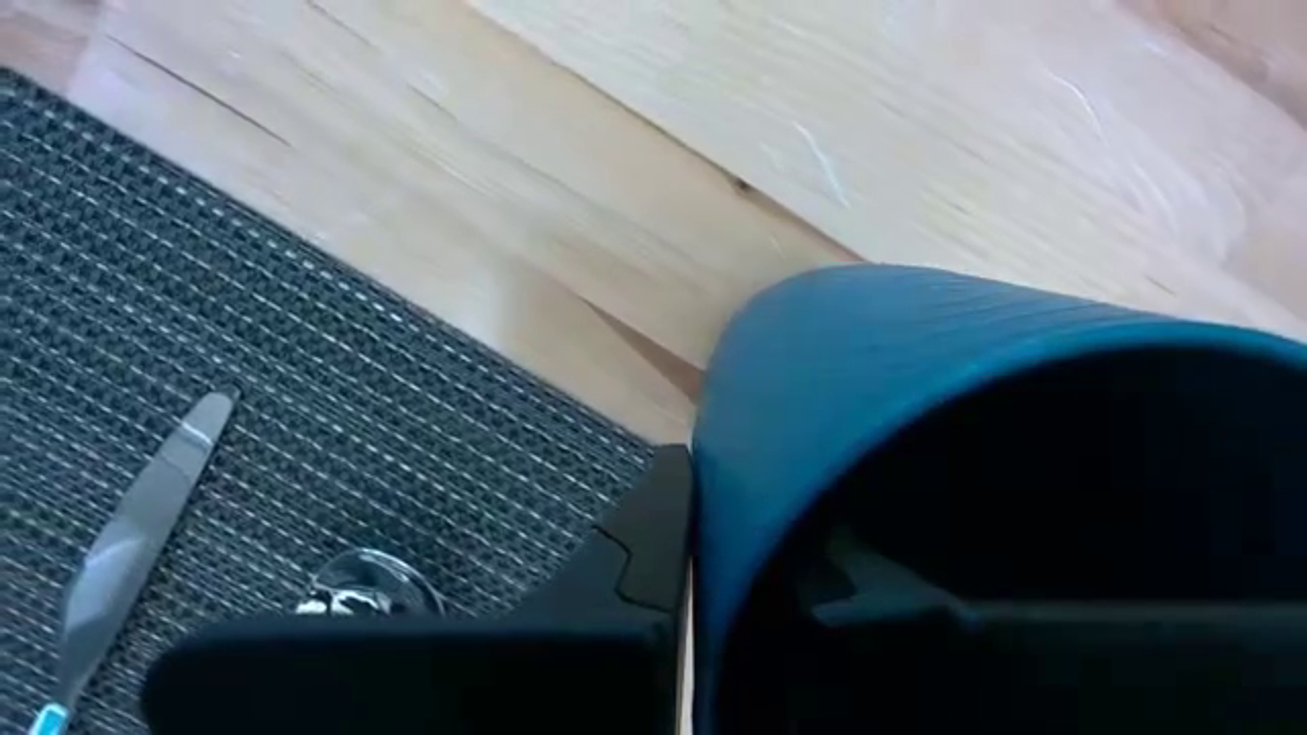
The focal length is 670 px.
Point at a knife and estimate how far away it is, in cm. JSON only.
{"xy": [107, 584], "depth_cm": 19.4}
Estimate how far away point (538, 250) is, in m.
0.174
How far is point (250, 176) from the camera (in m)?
0.173
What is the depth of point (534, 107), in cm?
16.8
